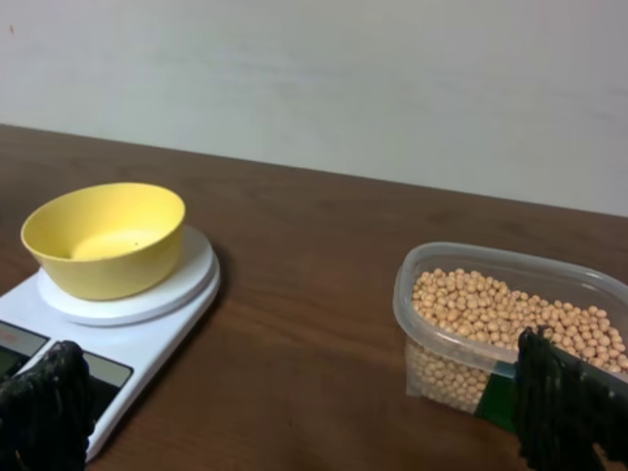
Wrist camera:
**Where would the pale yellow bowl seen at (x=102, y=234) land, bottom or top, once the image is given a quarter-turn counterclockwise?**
bottom

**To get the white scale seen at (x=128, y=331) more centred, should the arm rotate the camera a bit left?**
yes

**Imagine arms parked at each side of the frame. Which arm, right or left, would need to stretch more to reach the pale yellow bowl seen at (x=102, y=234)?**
right

